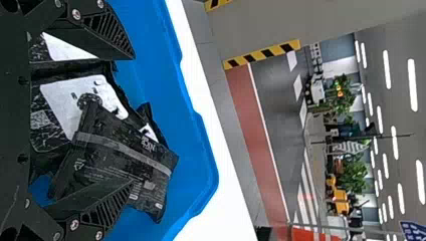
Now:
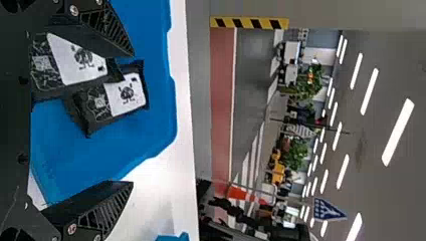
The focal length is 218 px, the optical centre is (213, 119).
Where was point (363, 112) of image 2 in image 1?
[415, 108]
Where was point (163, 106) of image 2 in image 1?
[195, 146]
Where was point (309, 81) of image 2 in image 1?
[340, 94]
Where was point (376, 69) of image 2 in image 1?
[410, 60]
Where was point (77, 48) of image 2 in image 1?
[80, 94]
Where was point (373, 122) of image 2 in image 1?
out of view
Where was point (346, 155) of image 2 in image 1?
[416, 161]
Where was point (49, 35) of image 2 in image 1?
[44, 86]
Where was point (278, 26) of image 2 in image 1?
[290, 48]
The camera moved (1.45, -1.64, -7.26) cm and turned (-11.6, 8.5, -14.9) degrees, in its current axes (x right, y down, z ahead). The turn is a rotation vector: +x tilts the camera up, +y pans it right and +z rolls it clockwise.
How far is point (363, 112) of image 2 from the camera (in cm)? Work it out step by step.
Match in image 1: (415, 108)
Lens distortion: small
With the camera's turn undone = (415, 108) rotated by (11.6, -8.5, 14.9) degrees = (365, 111)
Disparity in x = 365 - 363 = 2 px, too small to triangulate
Depth by eye ≈ 604.8 cm
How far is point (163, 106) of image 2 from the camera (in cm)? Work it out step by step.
Match in image 1: (195, 146)
Lens distortion: small
With the camera's turn undone = (195, 146) rotated by (11.6, -8.5, 14.9) degrees = (161, 92)
Disparity in y = 92 - 106 = -14 px
Pixels from centre = 92 - 119 = -27 px
Depth = (focal length * move down - pixels from centre * move ahead) / disparity = (218 * (-1.64) - (-27) * (-7.26)) / (-14) = (-357.52 - 196.02) / (-14) = -553.54 / (-14) = 39.5 cm
